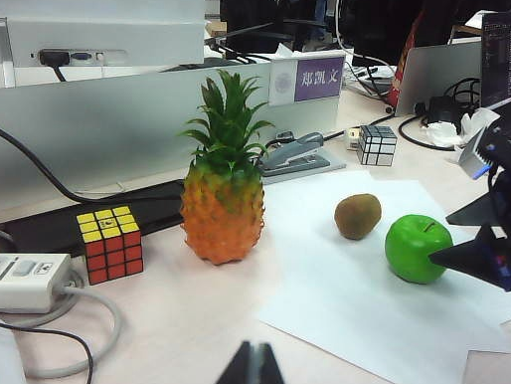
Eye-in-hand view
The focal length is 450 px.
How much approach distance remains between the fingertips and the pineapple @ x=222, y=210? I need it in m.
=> 0.354 meters
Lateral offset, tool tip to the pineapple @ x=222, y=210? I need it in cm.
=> 8.1 centimeters to the left
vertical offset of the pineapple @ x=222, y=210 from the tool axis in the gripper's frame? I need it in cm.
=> 20.5 centimeters down
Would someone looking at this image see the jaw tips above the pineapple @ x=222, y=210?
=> no
